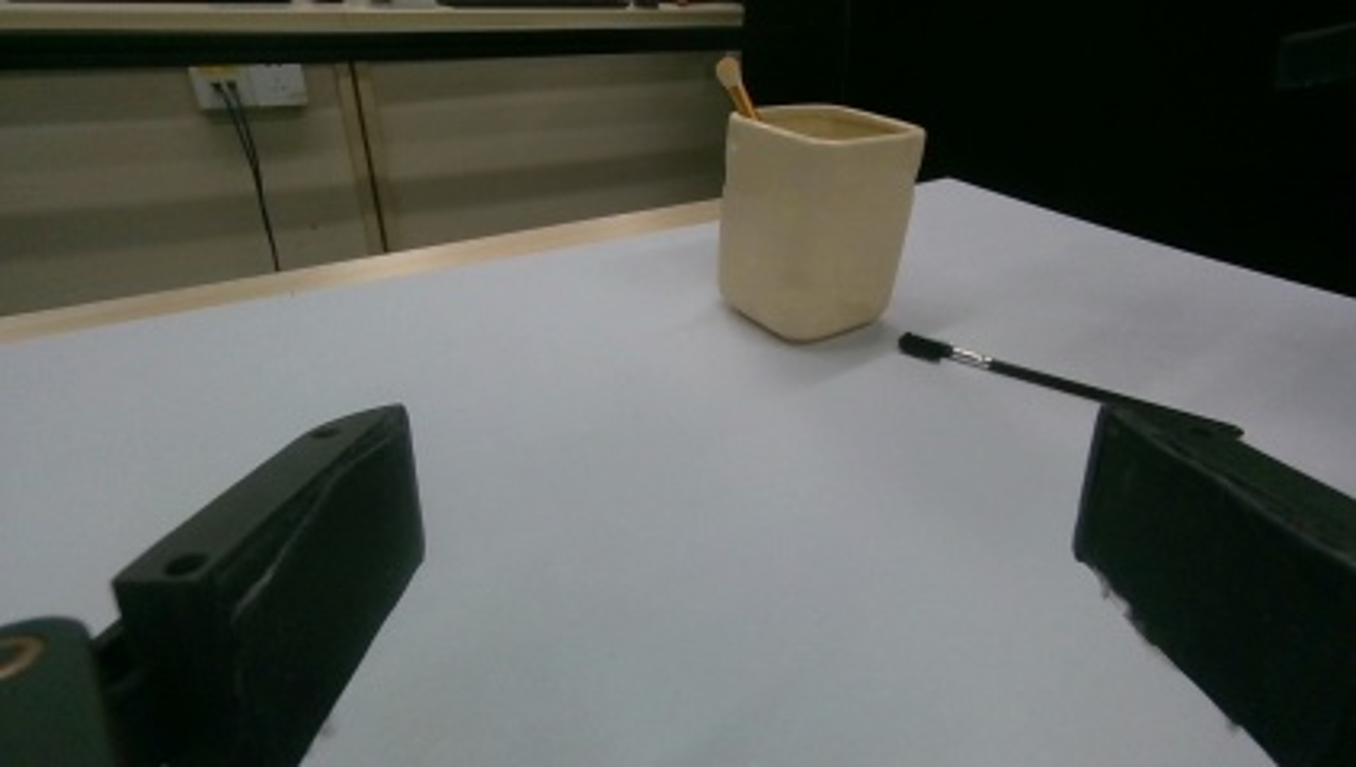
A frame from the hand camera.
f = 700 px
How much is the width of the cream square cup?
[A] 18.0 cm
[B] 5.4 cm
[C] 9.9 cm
C
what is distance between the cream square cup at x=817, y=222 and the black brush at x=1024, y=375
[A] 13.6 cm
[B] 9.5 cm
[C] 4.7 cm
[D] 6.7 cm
A
